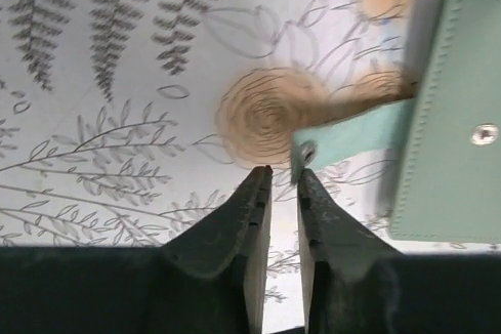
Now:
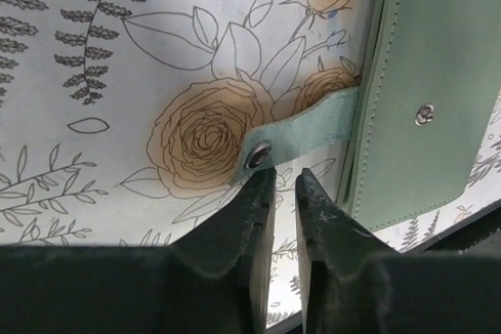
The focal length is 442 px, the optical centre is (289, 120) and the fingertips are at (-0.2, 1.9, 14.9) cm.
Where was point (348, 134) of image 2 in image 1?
[401, 141]
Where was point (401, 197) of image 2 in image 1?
[455, 214]
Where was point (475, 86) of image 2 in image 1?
out of view
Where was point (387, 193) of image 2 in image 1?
[438, 206]
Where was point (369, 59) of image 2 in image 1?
[423, 68]
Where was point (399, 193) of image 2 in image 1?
[452, 210]
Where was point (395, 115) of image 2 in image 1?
[448, 129]
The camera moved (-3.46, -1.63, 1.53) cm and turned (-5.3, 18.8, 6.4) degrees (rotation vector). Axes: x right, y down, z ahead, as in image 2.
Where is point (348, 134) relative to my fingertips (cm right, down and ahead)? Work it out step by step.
Same point in image 1: (401, 141)
Lens distortion: small
Corrected for the turn = (401, 141) rotated by (5.3, -18.8, -6.4) degrees = (253, 96)
Parallax in x = 253 − 348 = -95 px
Pixels from centre = 253 − 289 = -36 px
Depth = (focal length × move right − pixels from centre × move ahead) / parallax = (442 × (-3.46) − (-36) × 1.53) / (-95) = (-1529.32 − (-55.08)) / (-95) = -1474.24 / (-95) = 15.5 cm
Right of the camera = (x − centre x) × depth / focal length = (348 − 289) × 15.5 / 442 = 2.1 cm
Down from the camera = (y − centre y) × depth / focal length = (134 − 120) × 15.5 / 442 = 0.5 cm
From the fingertips = (right, down, depth) − fingertips = (2.1, 0.5, 15.5) − (-0.2, 1.9, 14.9) = (2.3, -1.4, 0.6) cm
Between the fingers? maybe
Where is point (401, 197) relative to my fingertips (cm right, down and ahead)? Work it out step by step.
Same point in image 1: (455, 214)
Lens distortion: small
Corrected for the turn = (455, 214) rotated by (5.3, -18.8, -6.4) degrees = (308, 157)
Parallax in x = 308 − 401 = -93 px
Pixels from centre = 308 − 289 = 19 px
Depth = (focal length × move right − pixels from centre × move ahead) / parallax = (442 × (-3.46) − 19 × 1.53) / (-93) = (-1529.32 − 29.07) / (-93) = -1558.39 / (-93) = 16.8 cm
Right of the camera = (x − centre x) × depth / focal length = (401 − 289) × 16.8 / 442 = 4.3 cm
Down from the camera = (y − centre y) × depth / focal length = (197 − 120) × 16.8 / 442 = 2.9 cm
From the fingertips = (right, down, depth) − fingertips = (4.3, 2.9, 16.8) − (-0.2, 1.9, 14.9) = (4.5, 1.0, 1.9) cm
Between the fingers? no
